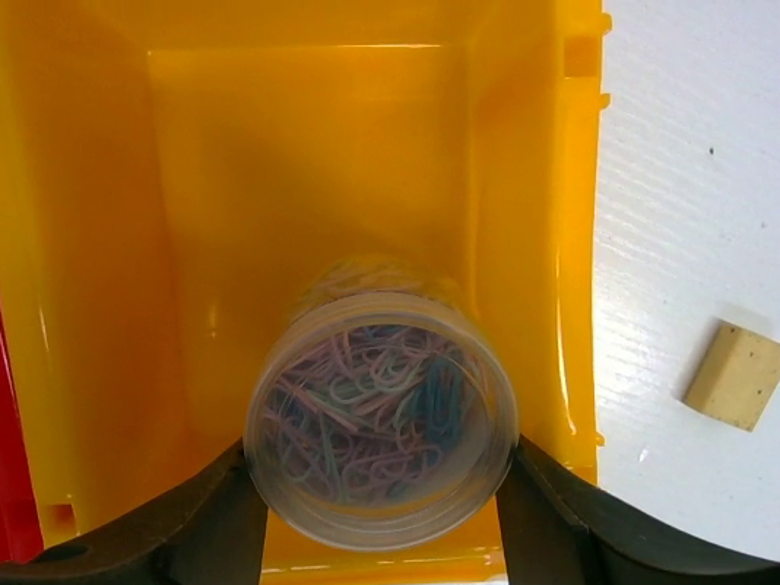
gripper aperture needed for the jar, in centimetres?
5.6 centimetres

